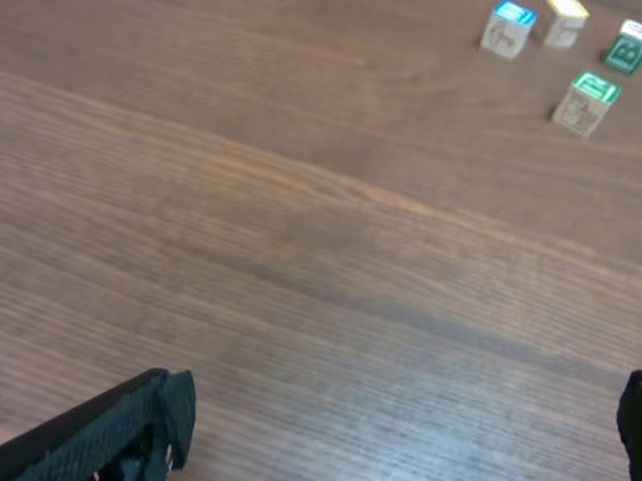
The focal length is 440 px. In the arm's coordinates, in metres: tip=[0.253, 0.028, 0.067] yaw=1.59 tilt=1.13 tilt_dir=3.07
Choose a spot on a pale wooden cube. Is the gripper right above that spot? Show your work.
Pale wooden cube: pixel (512, 19)
Going straight down, the gripper lands at: (342, 468)
Gap right in the picture ≈ 0.106 m
Gap up in the picture ≈ 0.317 m
Picture right, in the arm's axes = (cos(yaw), sin(yaw)) = (cos(1.59), sin(1.59)) = (-0.019, 1.000)
Picture up, in the arm's axes = (-sin(yaw), cos(yaw)) = (-1.000, -0.019)
Move = gap right × picture right + gap up × picture up = 0.106 × (-0.019, 1.000) + 0.317 × (-1.000, -0.019) = (-0.319, 0.100) m
Goal = tip + move = (0.253, 0.028) + (-0.319, 0.100) = (-0.066, 0.128) m
Distance to move = √((-0.319)² + 0.100²) = 0.334 m
Lined up (within 0.02 m)? 0.334 ≥ 0.02, so no
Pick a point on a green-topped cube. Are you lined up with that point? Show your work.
Green-topped cube: pixel (634, 42)
Going straight down, the gripper lands at: (342, 468)
Gap right in the picture ≈ 0.221 m
Gap up in the picture ≈ 0.333 m
Picture right, in the arm's axes = (cos(yaw), sin(yaw)) = (cos(1.59), sin(1.59)) = (-0.019, 1.000)
Picture up, in the arm's axes = (-sin(yaw), cos(yaw)) = (-1.000, -0.019)
Move = gap right × picture right + gap up × picture up = 0.221 × (-0.019, 1.000) + 0.333 × (-1.000, -0.019) = (-0.337, 0.215) m
Goal = tip + move = (0.253, 0.028) + (-0.337, 0.215) = (-0.084, 0.243) m
Distance to move = √((-0.337)² + 0.215²) = 0.400 m
Lined up (within 0.02 m)? 0.400 ≥ 0.02, so no
